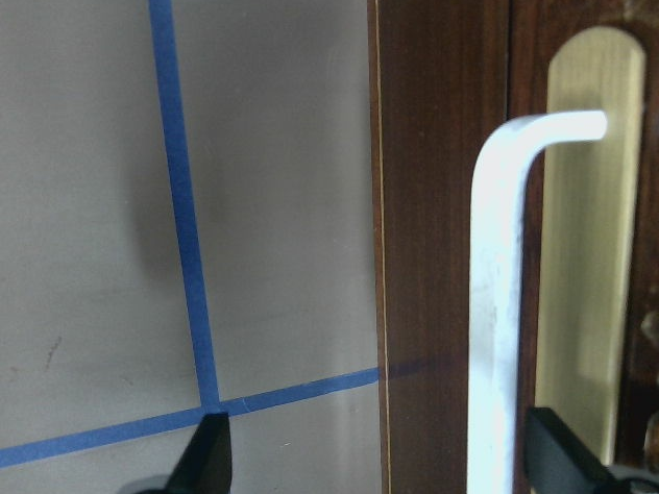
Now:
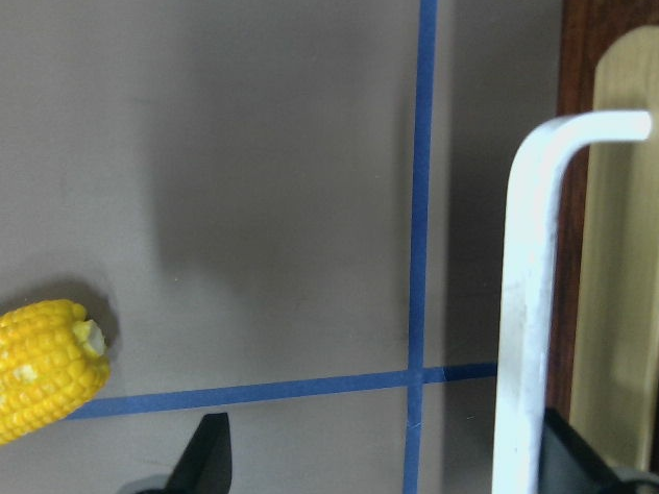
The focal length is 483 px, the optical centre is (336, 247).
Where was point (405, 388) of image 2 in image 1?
hidden
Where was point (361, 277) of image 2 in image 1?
[125, 315]
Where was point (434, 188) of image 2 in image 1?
[201, 208]
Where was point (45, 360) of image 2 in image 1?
out of view
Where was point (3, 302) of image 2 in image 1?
out of view
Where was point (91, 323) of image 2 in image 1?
out of view
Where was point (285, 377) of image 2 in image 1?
[49, 434]
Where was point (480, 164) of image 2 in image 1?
[253, 176]
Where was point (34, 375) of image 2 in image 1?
out of view
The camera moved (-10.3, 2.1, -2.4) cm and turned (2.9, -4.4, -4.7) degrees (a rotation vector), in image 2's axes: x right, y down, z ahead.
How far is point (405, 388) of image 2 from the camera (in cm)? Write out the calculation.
Same point in image 1: hidden, so can't triangulate
Depth by eye ≈ 29.1 cm
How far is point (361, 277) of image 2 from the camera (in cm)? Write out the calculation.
Same point in image 1: (125, 315)
Lens distortion: small
Without the rotation = (125, 315) rotated by (-2.9, 4.4, 4.7) degrees = (161, 322)
Disparity in x = 161 − 361 = -200 px
Pixels from centre = 161 − 336 = -175 px
Depth = (focal length × move right − pixels from centre × move ahead) ÷ disparity = (483 × (-10.3) − (-175) × (-2.4)) ÷ (-200) = (-4974.9 − 420) ÷ (-200) = -5394.9 ÷ (-200) = 27.0 cm
